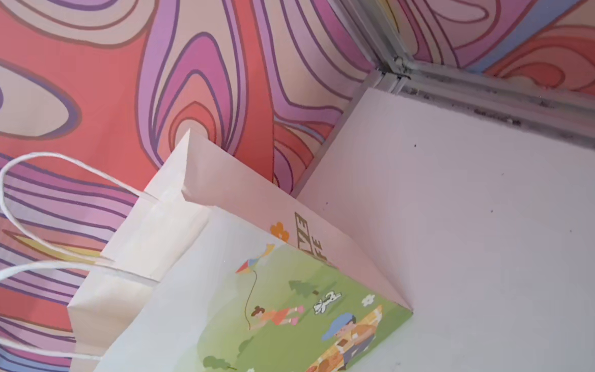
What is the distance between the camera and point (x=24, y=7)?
About 31.4 centimetres
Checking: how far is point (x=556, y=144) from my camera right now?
About 36.6 centimetres
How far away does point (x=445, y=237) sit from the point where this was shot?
About 38.8 centimetres
